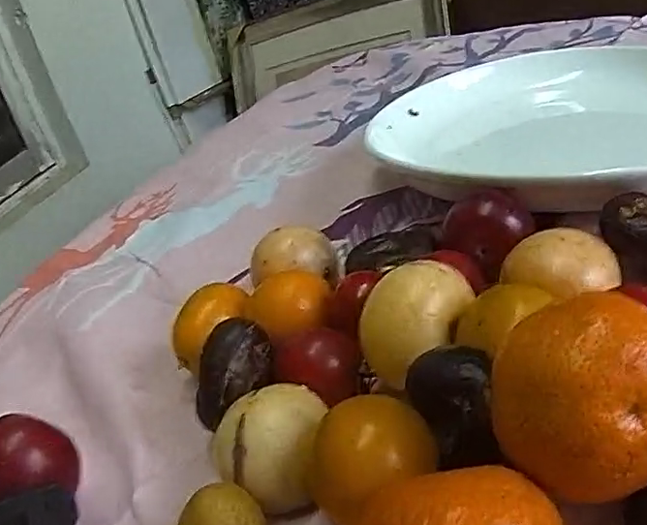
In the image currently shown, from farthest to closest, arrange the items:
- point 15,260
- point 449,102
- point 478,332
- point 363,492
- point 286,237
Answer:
1. point 15,260
2. point 449,102
3. point 286,237
4. point 478,332
5. point 363,492

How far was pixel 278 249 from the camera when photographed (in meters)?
0.27

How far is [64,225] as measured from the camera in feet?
4.52

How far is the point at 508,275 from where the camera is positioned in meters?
0.20

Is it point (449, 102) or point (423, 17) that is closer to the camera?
point (449, 102)

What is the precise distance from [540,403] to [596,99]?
1.115ft

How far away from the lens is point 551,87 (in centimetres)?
41.5

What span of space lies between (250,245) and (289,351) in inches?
6.79

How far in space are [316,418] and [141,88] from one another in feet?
5.08

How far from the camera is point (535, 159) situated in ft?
1.07

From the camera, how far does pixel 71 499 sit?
0.557ft

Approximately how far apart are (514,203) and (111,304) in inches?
9.89

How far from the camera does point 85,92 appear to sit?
1.42 m

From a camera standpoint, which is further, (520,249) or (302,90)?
(302,90)

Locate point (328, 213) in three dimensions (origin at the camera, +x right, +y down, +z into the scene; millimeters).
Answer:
(3, -30, 372)

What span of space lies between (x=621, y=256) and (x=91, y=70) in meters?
1.50

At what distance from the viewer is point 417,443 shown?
0.476ft

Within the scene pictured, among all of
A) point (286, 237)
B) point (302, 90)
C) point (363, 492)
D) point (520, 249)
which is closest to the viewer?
point (363, 492)

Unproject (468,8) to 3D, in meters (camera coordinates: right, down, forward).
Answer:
(0.307, -0.623, 1.313)

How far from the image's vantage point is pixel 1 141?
133.9 cm

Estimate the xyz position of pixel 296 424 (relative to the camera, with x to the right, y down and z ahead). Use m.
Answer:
(-0.008, 0.047, 0.170)

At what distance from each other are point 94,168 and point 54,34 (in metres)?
0.37
